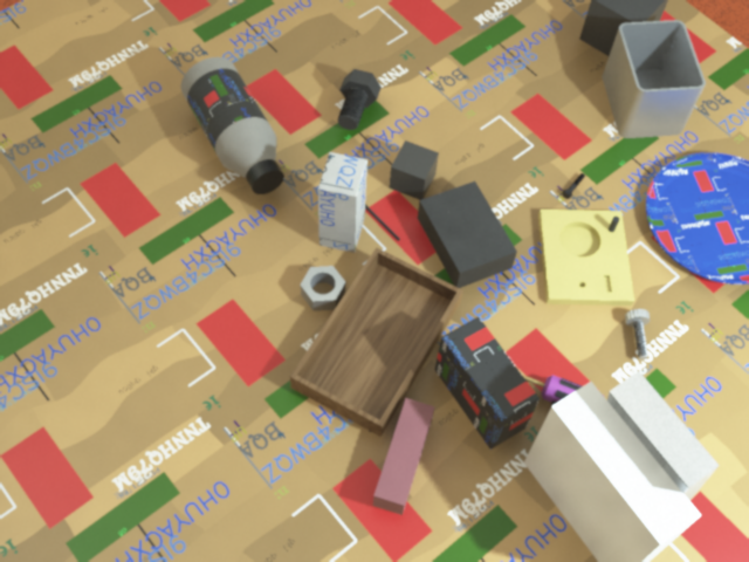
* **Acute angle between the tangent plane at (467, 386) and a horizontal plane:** 90°
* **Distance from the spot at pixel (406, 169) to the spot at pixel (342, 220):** 85 millimeters
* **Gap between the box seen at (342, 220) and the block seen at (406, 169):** 39 millimeters
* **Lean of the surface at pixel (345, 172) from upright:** 90°
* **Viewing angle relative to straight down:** 30°
